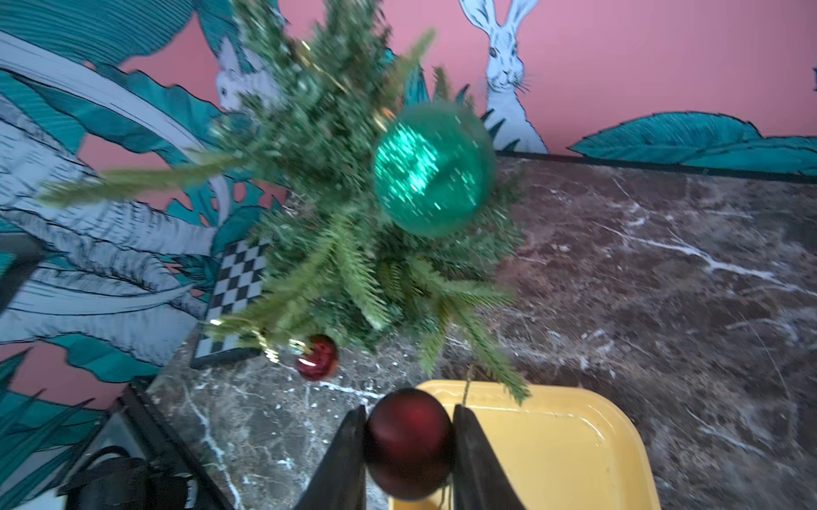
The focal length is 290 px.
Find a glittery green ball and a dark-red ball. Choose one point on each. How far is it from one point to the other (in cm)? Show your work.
Glittery green ball: at (435, 160), depth ≈ 11.1 cm
Dark-red ball: at (409, 429), depth ≈ 8.2 cm
Gap across the image ≈ 8.2 cm
Depth gap = 11.1 − 8.2 = 2.9 cm
Straight-line distance = √(gap across the image² + depth gap²) = √(8.2² + 2.9²) = 8.7 cm
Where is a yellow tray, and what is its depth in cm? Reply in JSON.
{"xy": [566, 443], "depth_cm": 32.3}
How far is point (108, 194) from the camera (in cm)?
16.4
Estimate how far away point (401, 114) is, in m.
0.12
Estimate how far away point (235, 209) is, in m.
0.71
